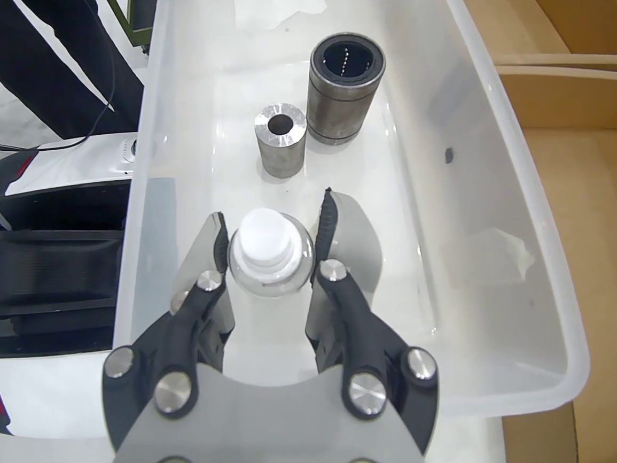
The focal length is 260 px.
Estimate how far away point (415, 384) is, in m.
0.061
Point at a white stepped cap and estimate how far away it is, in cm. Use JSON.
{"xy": [268, 250], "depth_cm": 9.3}
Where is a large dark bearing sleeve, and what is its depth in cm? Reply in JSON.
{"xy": [345, 89], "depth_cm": 16.6}
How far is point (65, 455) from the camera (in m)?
0.389
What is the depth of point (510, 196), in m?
0.118
